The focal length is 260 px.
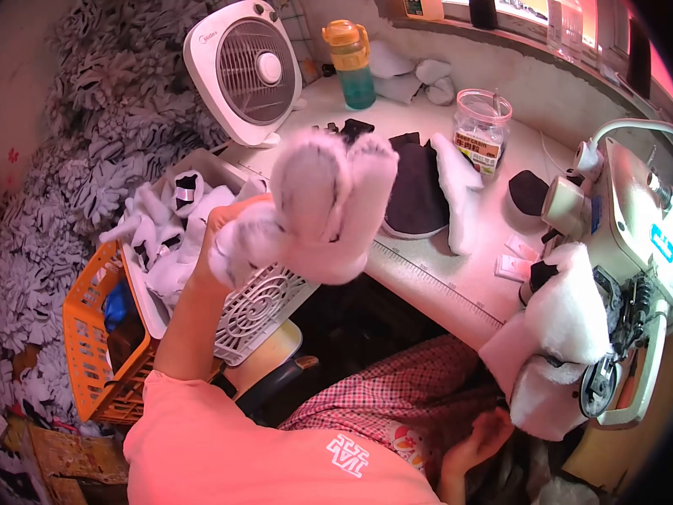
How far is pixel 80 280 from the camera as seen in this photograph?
52.3 cm

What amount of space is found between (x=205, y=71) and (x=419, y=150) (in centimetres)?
41.7

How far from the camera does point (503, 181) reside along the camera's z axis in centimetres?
40.0

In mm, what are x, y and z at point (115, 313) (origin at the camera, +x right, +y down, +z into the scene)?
(-685, 200, 574)

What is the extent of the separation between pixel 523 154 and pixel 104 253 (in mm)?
1123

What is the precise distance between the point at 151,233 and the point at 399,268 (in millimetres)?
513

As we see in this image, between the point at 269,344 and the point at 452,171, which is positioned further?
the point at 269,344

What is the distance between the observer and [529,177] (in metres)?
0.353

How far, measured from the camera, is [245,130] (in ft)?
1.672

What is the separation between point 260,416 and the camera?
883 mm

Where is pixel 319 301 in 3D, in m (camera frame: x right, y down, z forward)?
(-0.076, 0.221, 1.148)

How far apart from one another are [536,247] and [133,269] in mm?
782

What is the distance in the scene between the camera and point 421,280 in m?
0.357

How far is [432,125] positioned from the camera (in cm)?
48.6

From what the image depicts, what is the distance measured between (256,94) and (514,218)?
0.579 metres

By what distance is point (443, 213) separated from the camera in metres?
0.351

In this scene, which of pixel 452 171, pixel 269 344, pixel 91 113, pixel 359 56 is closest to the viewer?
pixel 452 171

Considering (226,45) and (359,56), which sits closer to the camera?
(226,45)

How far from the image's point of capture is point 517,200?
340mm

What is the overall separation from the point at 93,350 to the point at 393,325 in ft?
3.572

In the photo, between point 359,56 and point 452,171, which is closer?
point 452,171

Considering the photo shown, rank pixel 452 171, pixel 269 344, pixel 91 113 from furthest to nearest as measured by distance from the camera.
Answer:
pixel 91 113 > pixel 269 344 > pixel 452 171

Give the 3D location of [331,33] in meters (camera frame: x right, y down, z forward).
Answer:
(0.003, -0.464, 0.405)
